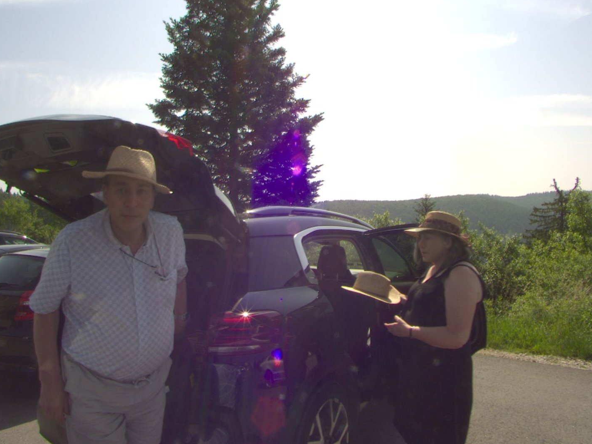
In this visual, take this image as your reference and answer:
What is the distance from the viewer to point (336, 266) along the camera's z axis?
3312 mm

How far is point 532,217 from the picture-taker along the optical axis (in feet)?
177

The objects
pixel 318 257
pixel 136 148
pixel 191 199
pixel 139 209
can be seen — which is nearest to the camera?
pixel 136 148

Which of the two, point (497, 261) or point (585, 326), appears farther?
point (497, 261)

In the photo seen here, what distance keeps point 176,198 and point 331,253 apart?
2000 millimetres

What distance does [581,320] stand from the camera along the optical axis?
6595 millimetres

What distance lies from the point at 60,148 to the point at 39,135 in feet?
0.30

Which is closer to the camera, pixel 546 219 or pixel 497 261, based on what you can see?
pixel 497 261

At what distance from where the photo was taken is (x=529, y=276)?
609 inches

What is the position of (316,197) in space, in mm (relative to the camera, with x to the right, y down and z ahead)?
(684, -825, 14443)

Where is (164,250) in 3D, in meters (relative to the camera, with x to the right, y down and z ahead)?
(-0.48, 0.10, 1.48)

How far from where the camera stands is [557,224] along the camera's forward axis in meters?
55.4

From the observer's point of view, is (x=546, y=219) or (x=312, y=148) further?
(x=546, y=219)

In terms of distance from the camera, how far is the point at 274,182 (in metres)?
12.8

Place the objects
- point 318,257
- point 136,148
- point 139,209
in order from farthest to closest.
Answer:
point 318,257
point 139,209
point 136,148

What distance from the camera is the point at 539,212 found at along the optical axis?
5628cm

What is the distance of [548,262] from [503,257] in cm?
625

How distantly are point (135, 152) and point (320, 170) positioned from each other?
1233 centimetres

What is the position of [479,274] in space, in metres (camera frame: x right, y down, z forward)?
(0.86, 0.24, 1.94)

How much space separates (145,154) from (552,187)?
202 ft

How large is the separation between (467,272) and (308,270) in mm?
835

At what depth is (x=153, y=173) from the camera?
168cm

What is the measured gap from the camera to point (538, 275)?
1368 cm
